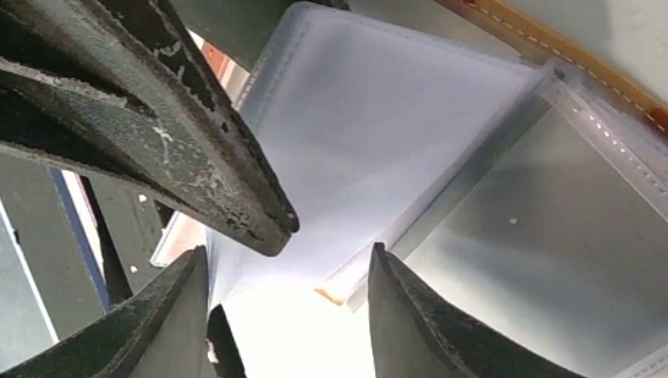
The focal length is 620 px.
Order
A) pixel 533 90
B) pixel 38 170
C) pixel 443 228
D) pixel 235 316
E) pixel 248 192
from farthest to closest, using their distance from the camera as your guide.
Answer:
pixel 38 170
pixel 235 316
pixel 443 228
pixel 533 90
pixel 248 192

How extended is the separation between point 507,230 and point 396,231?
30 millimetres

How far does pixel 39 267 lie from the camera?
306mm

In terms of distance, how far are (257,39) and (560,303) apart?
89 mm

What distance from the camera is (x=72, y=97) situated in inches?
4.41

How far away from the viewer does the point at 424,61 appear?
0.12 metres

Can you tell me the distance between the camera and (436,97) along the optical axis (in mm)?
126

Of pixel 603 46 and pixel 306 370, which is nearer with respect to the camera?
pixel 603 46

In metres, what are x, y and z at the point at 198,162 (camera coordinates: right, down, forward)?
(-0.024, -0.005, 0.107)

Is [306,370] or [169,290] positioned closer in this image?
[169,290]

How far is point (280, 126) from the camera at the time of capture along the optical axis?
118 mm

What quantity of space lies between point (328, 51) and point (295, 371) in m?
0.15

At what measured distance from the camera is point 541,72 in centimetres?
13.1

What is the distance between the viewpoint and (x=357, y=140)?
12.9 centimetres

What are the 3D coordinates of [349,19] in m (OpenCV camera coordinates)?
(0.003, -0.029, 0.107)

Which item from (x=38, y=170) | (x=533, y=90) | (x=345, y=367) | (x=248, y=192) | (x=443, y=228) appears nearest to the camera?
(x=248, y=192)

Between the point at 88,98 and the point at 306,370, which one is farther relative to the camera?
the point at 306,370

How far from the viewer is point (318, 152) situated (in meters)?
0.13

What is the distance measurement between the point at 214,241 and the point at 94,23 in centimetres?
7.1

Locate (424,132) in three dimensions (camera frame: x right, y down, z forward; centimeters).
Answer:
(1.9, -1.2, 13.3)

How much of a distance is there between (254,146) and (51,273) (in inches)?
9.33

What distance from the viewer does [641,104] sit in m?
0.13

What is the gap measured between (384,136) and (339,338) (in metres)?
0.10
